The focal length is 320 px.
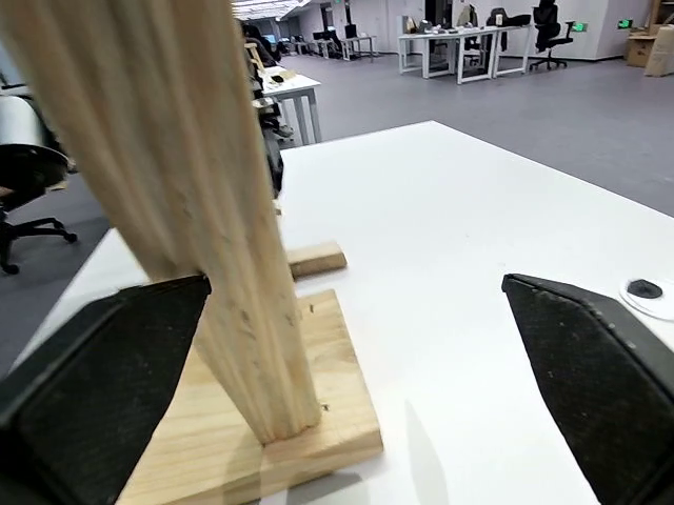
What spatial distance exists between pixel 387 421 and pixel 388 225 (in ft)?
0.946

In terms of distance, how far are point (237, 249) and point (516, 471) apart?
0.210 metres

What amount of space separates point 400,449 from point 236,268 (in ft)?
0.571

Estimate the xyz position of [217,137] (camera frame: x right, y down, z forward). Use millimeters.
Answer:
(-36, -36, 88)

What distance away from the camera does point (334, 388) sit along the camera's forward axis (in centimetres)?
21.8

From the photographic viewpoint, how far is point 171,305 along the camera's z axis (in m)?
0.080

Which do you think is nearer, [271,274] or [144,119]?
[144,119]

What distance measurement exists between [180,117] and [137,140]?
13mm

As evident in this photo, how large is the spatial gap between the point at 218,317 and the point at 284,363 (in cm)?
4.7

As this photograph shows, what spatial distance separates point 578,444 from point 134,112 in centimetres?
12.8

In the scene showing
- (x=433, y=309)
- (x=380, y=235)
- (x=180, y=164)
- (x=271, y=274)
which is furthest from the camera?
(x=380, y=235)

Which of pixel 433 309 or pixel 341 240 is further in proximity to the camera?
pixel 341 240

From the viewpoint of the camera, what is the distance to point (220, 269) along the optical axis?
11.0 cm

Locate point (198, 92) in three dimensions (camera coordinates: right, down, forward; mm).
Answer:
(-38, -44, 81)

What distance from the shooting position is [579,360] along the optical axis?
0.067 meters

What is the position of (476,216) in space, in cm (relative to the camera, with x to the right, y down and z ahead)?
(18.0, -7.2, 44.6)

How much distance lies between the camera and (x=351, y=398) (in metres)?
0.210

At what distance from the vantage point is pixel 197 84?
8.0cm

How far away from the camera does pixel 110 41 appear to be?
70mm

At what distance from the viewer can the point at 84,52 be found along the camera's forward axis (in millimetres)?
70

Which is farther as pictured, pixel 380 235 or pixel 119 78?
pixel 380 235

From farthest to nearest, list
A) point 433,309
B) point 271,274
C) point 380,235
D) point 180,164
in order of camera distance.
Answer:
point 380,235 > point 433,309 > point 271,274 > point 180,164

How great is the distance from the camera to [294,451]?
0.616 ft
